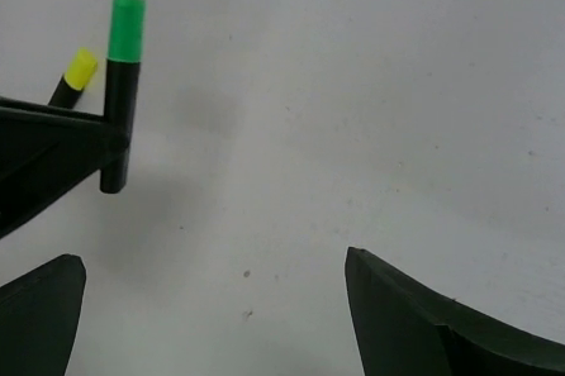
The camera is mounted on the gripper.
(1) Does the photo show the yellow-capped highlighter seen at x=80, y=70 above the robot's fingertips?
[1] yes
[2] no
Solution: [1]
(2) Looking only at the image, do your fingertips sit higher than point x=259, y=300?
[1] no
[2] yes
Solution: [2]
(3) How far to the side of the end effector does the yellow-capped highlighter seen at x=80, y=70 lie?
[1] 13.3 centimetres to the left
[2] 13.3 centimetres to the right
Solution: [1]
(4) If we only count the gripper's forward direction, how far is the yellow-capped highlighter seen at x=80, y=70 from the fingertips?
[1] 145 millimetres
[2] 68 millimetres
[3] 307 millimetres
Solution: [3]
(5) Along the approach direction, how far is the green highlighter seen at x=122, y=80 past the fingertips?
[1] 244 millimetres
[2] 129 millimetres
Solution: [2]
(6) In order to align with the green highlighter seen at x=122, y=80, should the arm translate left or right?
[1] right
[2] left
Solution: [2]
